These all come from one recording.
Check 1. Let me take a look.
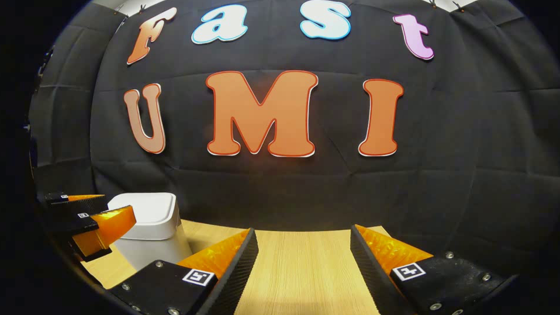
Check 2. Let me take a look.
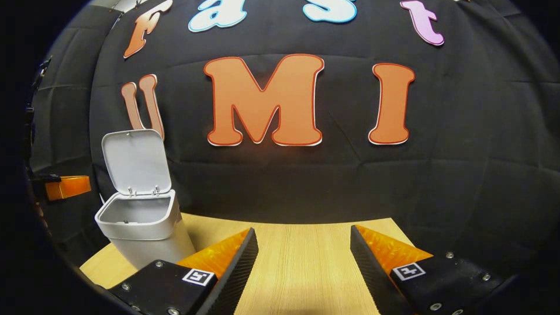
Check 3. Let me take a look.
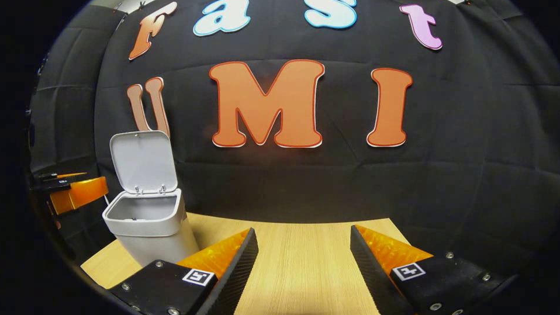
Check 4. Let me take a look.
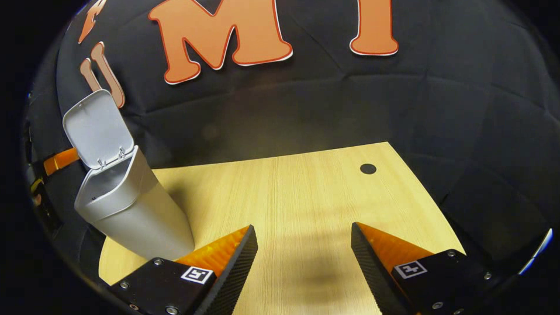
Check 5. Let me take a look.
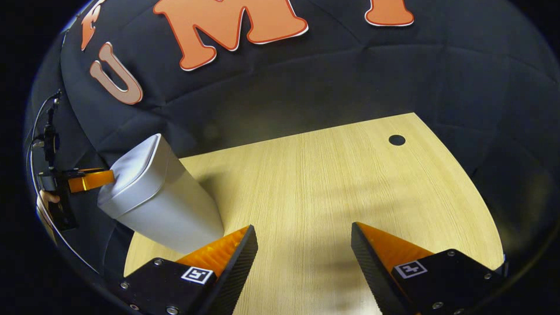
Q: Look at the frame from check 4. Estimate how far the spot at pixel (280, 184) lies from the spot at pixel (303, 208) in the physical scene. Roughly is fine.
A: 13 centimeters
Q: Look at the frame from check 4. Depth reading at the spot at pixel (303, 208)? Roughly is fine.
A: 50 centimeters
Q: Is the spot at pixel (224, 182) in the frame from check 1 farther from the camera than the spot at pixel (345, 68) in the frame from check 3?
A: Yes
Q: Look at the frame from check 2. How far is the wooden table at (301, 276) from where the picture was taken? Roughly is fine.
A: 40 centimeters
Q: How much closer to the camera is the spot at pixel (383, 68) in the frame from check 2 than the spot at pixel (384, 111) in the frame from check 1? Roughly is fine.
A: 8 centimeters
